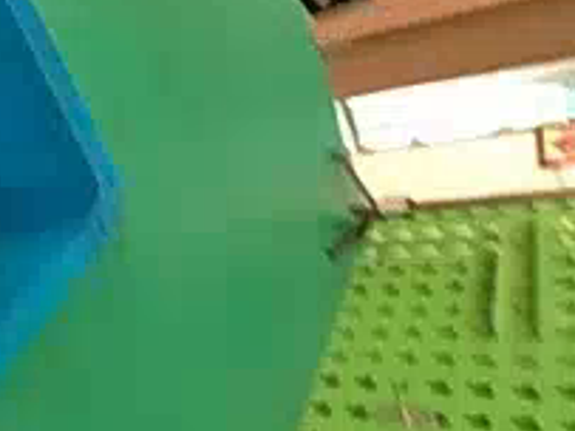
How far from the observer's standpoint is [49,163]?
14.00 inches

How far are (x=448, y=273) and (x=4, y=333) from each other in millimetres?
828

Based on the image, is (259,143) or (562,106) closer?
(259,143)

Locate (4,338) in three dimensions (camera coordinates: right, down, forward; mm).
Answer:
(-138, 60, 282)

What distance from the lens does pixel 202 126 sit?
677mm

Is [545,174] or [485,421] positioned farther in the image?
[545,174]

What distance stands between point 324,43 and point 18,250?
222.6 centimetres

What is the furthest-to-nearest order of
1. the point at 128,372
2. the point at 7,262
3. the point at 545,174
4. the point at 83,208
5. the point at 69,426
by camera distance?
1. the point at 545,174
2. the point at 128,372
3. the point at 69,426
4. the point at 83,208
5. the point at 7,262

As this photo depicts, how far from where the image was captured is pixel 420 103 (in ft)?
12.638

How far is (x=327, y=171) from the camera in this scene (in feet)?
3.385

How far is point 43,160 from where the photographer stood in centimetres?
35.5

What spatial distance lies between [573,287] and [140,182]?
2.126 feet

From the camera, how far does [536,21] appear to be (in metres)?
2.244

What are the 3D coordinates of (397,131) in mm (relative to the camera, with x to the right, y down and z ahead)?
(666, -518, 3933)

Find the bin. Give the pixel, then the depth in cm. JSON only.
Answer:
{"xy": [18, 140], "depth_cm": 35.2}

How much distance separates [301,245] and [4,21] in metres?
0.629

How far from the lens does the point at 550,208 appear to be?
105.5 cm

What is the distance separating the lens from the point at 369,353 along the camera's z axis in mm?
909
